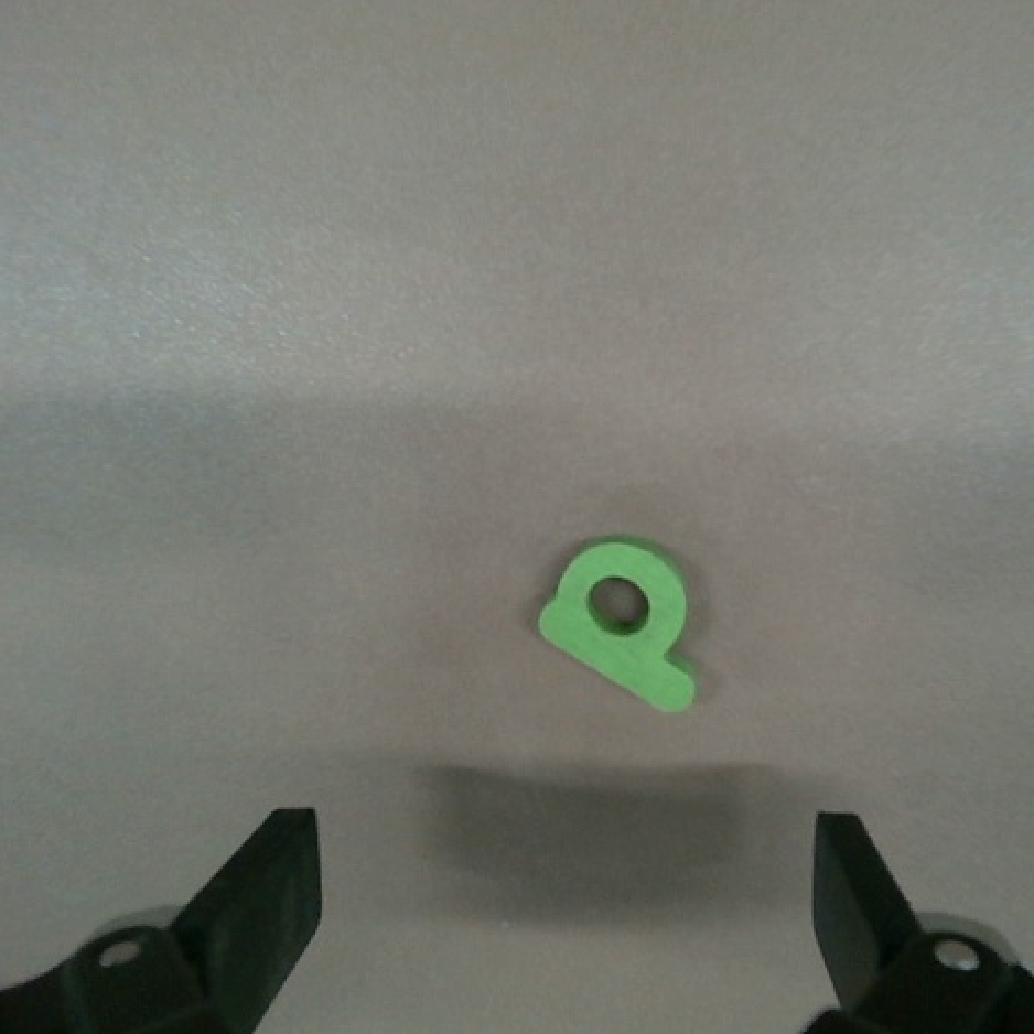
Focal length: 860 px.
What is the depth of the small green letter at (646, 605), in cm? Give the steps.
Physical size: about 2.4 cm
Edges: (605, 675), (672, 563)
Size in the image = sqrt((672 - 605)^2 + (675 - 563)^2) = 131 px
Depth = focal length * physical size / size in the image = 860 * 2.4 / 131 = 15.8 cm
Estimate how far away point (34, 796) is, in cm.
17.5
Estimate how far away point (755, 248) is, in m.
0.15
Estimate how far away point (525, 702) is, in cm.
16.7
